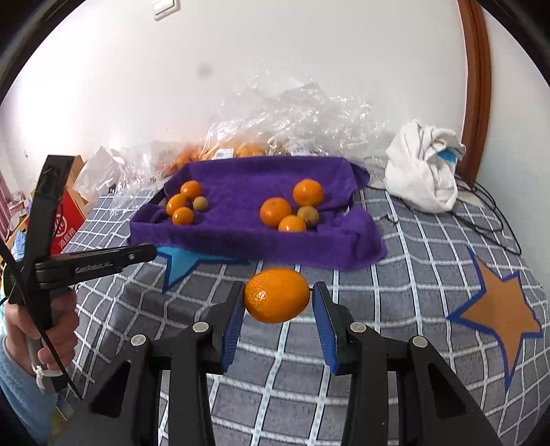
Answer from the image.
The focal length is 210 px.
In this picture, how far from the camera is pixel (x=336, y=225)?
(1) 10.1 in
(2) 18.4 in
(1) 10.1 in
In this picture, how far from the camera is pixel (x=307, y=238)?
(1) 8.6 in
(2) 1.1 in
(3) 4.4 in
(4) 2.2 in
(1) 8.6 in
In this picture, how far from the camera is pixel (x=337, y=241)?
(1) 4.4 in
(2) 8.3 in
(2) 8.3 in
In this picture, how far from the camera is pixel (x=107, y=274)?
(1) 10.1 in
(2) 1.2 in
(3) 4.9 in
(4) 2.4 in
(3) 4.9 in
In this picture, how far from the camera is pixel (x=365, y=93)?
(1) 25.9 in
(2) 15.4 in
(2) 15.4 in
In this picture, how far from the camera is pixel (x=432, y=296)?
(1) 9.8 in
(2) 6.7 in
(2) 6.7 in
